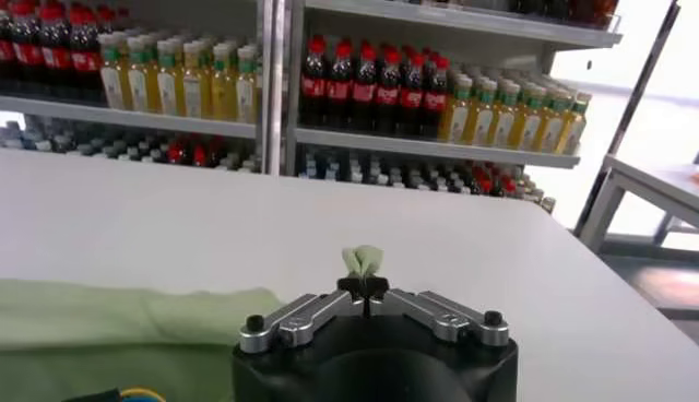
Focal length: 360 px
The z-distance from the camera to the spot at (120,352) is 25 cm.
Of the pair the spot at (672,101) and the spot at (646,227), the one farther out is the spot at (646,227).
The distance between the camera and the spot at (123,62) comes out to 98 cm.
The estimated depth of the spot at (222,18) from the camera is 122 cm.
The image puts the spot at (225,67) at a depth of 99 cm.
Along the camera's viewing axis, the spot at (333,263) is 37 cm out.
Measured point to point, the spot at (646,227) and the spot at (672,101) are 73 cm apart.
